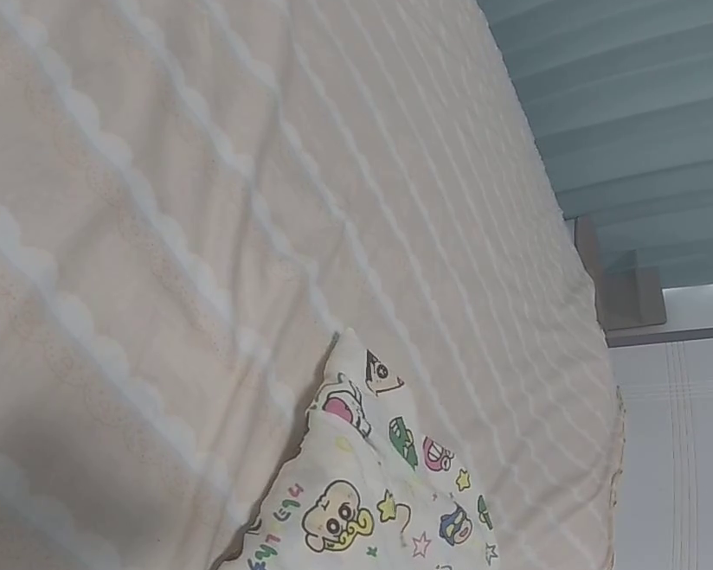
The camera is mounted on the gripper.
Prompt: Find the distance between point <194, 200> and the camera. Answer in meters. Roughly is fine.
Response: Along the camera's viewing axis, point <194, 200> is 0.27 m out.

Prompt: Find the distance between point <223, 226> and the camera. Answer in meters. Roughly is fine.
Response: Along the camera's viewing axis, point <223, 226> is 0.28 m out.

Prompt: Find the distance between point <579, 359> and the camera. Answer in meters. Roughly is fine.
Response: Along the camera's viewing axis, point <579, 359> is 0.91 m out.

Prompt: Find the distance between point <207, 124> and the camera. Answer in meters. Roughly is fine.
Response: Along the camera's viewing axis, point <207, 124> is 0.29 m out.

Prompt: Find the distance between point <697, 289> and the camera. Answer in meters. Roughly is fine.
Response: Along the camera's viewing axis, point <697, 289> is 1.51 m out.

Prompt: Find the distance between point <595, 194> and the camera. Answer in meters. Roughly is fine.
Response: Along the camera's viewing axis, point <595, 194> is 1.58 m out.

